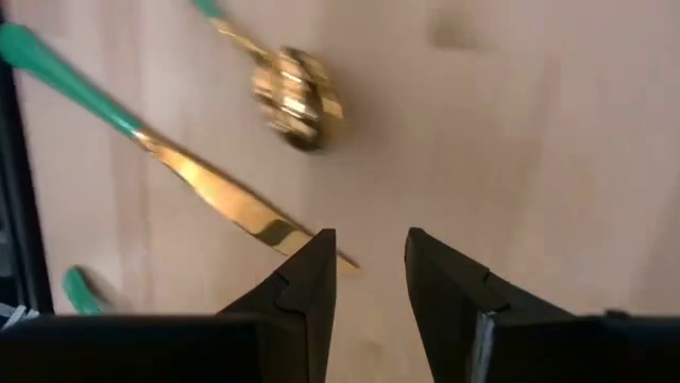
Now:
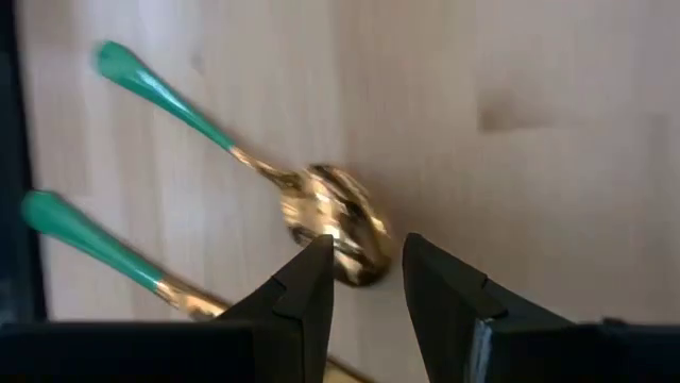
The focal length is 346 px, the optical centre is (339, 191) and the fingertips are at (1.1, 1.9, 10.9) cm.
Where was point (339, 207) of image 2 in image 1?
[302, 87]
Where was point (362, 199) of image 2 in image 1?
[325, 83]
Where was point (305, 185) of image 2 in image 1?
[276, 62]
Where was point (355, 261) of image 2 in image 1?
[310, 127]
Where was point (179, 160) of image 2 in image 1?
[162, 20]
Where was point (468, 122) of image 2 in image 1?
[420, 36]
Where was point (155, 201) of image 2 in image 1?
[136, 57]
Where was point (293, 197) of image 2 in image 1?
[265, 71]
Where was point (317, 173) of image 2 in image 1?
[288, 55]
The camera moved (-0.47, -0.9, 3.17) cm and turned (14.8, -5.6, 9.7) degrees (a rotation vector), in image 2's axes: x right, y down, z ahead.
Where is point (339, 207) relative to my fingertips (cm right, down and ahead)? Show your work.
In image 1: (302, 87)
Lens distortion: small
With the camera's turn undone = (302, 87) rotated by (-14.8, 5.6, -9.7) degrees = (328, 184)
Shift in y = 184 - 207 = -23 px
Pixels from centre = 184 - 191 = -7 px
Depth = (focal length * move down - pixels from centre * move ahead) / shift = (346 * (-0.9) - (-7) * 3.17) / (-23) = (-311.4 - (-22.19)) / (-23) = -289.21 / (-23) = 12.6 cm
Right of the camera = (x - centre x) * depth / focal length = (339 - 339) * 12.6 / 346 = 0.0 cm
Down from the camera = (y - centre y) * depth / focal length = (207 - 191) * 12.6 / 346 = 0.6 cm
From the fingertips = (right, down, depth) - fingertips = (0.0, 0.6, 12.6) - (1.1, 1.9, 10.9) = (-1.1, -1.3, 1.7) cm
Would the fingertips close on that exact spot? no
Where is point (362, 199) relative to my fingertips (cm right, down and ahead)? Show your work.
In image 1: (325, 83)
Lens distortion: small
With the camera's turn undone = (325, 83) rotated by (-14.8, 5.6, -9.7) degrees = (349, 176)
Shift in y = 176 - 199 = -23 px
Pixels from centre = 176 - 191 = -15 px
Depth = (focal length * move down - pixels from centre * move ahead) / shift = (346 * (-0.9) - (-15) * 3.17) / (-23) = (-311.4 - (-47.55)) / (-23) = -263.85 / (-23) = 11.5 cm
Right of the camera = (x - centre x) * depth / focal length = (362 - 339) * 11.5 / 346 = 0.8 cm
Down from the camera = (y - centre y) * depth / focal length = (199 - 191) * 11.5 / 346 = 0.3 cm
From the fingertips = (right, down, depth) - fingertips = (0.8, 0.3, 11.5) - (1.1, 1.9, 10.9) = (-0.3, -1.6, 0.6) cm
Would the fingertips close on that exact spot? maybe
